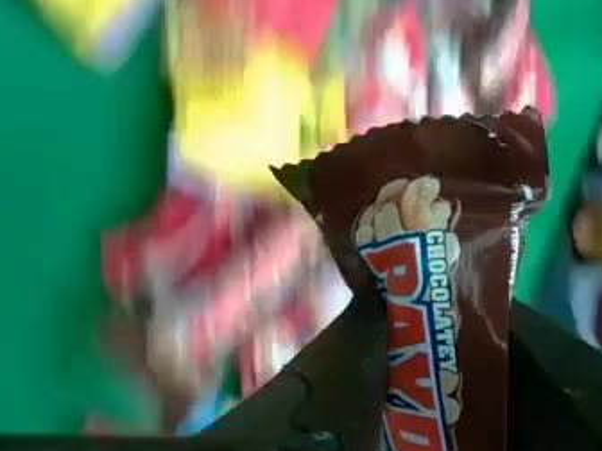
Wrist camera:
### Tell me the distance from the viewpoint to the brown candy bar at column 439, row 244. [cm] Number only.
8.1

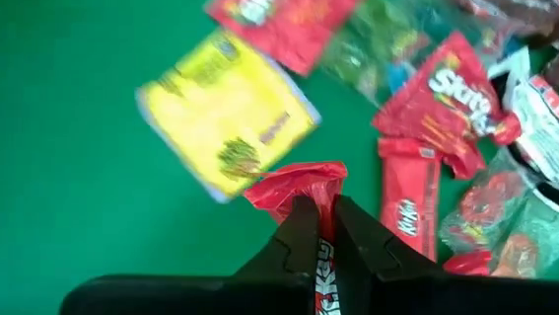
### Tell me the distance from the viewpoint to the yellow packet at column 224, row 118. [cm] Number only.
18.6

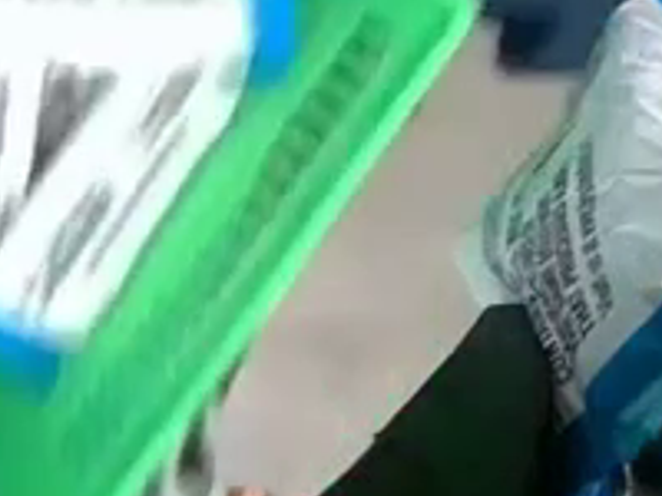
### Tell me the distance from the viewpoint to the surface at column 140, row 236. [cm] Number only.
24.8

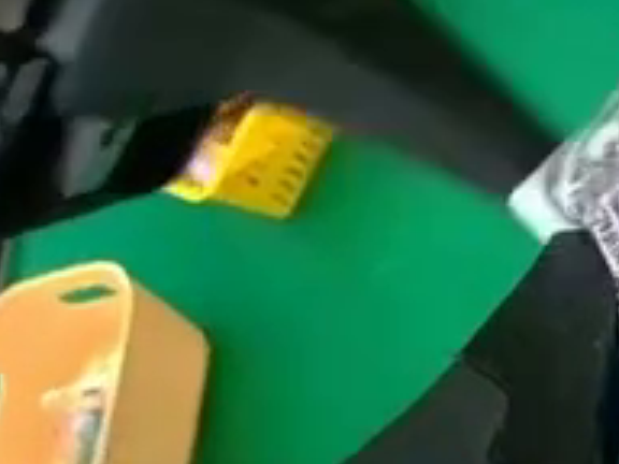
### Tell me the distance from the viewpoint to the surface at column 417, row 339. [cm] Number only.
42.4

